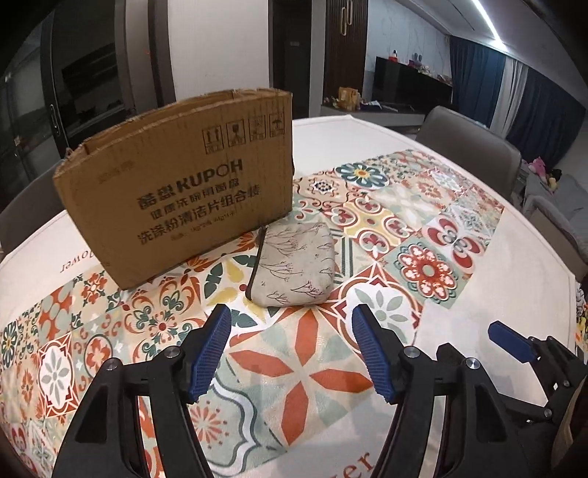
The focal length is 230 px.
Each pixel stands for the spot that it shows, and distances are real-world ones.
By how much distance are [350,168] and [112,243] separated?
381mm

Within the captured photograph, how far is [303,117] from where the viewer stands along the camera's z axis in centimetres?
275.0

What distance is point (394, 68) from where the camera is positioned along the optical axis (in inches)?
83.91

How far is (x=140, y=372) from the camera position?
6.4 cm

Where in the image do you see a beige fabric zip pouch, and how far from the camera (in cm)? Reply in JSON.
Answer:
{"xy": [294, 265], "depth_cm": 21.3}

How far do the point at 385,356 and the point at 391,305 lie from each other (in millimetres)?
142

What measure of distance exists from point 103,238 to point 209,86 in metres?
1.270

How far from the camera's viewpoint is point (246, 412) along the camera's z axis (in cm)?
13.7

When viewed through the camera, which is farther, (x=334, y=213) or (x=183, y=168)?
(x=334, y=213)

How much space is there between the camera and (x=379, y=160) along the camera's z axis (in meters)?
0.422

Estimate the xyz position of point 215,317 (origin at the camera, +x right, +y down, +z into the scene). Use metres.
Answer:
(-0.037, 0.032, 0.102)

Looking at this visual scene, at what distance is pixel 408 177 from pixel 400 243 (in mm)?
201

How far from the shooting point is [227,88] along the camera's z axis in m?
1.040

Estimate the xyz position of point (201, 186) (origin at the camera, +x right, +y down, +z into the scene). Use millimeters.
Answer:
(-82, -58, 189)

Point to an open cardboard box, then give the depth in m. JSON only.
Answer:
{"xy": [176, 191], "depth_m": 0.177}

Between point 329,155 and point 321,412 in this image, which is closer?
point 321,412

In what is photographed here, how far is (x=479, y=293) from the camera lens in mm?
203

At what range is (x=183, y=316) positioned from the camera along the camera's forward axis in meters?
0.192

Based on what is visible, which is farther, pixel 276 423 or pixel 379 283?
pixel 379 283
